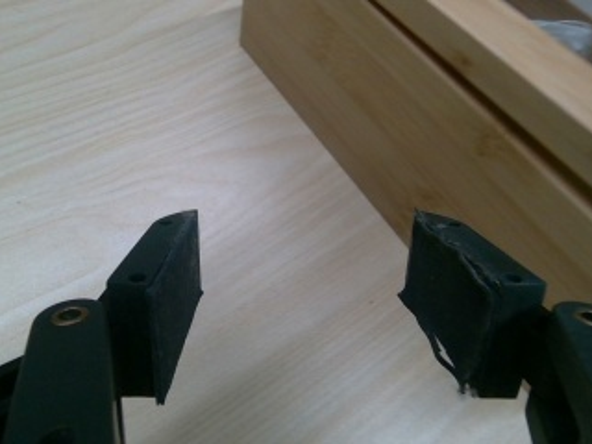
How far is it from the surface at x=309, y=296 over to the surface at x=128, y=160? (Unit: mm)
~103 millimeters
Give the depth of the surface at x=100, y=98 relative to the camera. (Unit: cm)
Around 19.5 centimeters.
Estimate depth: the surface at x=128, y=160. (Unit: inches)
7.1 inches, roughly.
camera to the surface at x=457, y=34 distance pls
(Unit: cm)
Estimated at 12.2 centimeters.
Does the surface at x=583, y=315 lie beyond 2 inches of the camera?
Yes
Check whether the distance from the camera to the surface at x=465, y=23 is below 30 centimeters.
Yes
